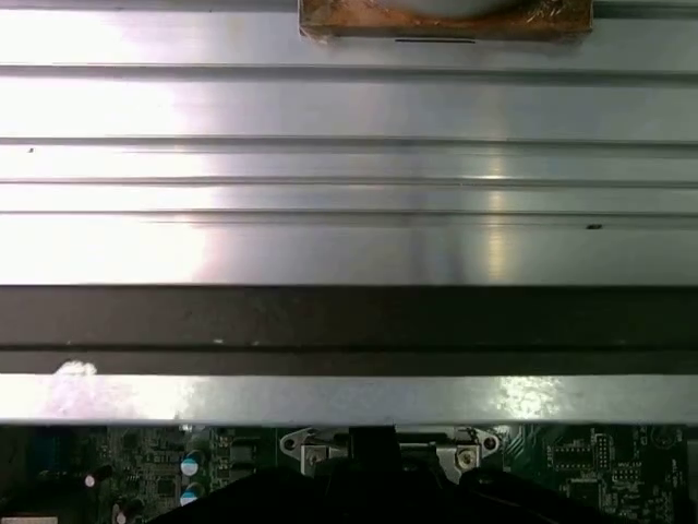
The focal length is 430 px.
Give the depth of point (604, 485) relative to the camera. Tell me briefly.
Somewhere near 204 mm.
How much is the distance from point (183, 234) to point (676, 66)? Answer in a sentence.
They're about 290 mm apart.
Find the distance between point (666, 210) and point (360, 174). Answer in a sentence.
I'd say 175 mm.
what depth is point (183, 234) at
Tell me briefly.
239 mm from the camera.
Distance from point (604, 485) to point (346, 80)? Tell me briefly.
Somewhere around 242 mm.
